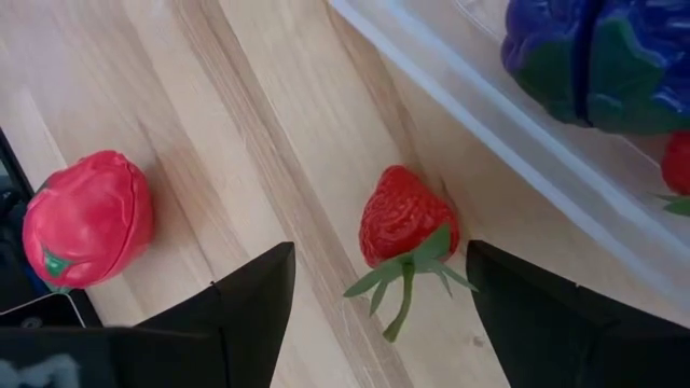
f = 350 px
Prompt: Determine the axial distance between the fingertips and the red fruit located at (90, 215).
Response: Approx. 1.4 in.

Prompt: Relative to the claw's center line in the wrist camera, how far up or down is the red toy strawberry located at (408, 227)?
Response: 0.5 in up.

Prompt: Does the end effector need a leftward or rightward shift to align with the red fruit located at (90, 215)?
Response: Left.

